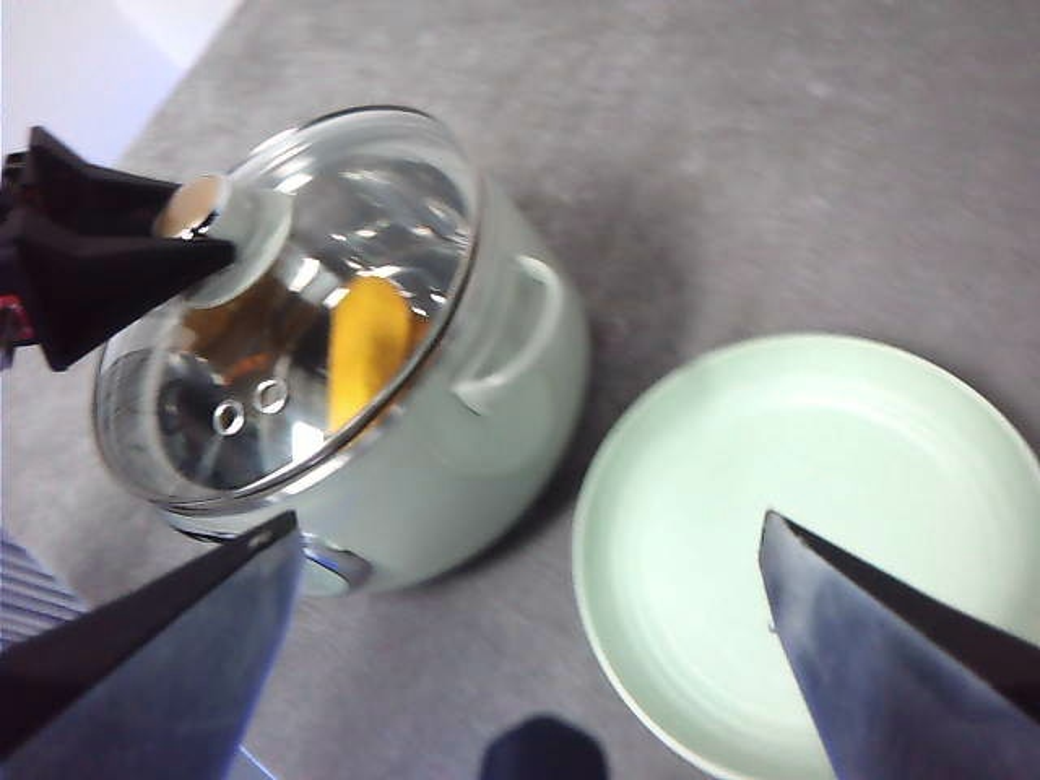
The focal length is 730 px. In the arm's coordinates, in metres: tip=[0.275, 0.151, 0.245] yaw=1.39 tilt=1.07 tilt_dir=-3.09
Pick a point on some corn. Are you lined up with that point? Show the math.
Corn: pixel (369, 346)
Going straight down, the gripper lands at: (741, 759)
Error right in the picture ≈ -0.159 m
Error up in the picture ≈ 0.206 m
Picture right, in the arm's axes = (cos(yaw), sin(yaw)) = (cos(1.39), sin(1.39)) = (0.180, 0.984)
Picture up, in the arm's axes = (-sin(yaw), cos(yaw)) = (-0.984, 0.180)
Move = error right × picture right + error up × picture up = -0.159 × (0.180, 0.984) + 0.206 × (-0.984, 0.180) = (-0.231, -0.119) m
New position = tip + move = (0.275, 0.151) + (-0.231, -0.119) = (0.044, 0.032) m
Distance to move = √((-0.231)² + (-0.119)²) = 0.260 m
Lined up (within 0.02 m)? 0.260 ≥ 0.02, so no
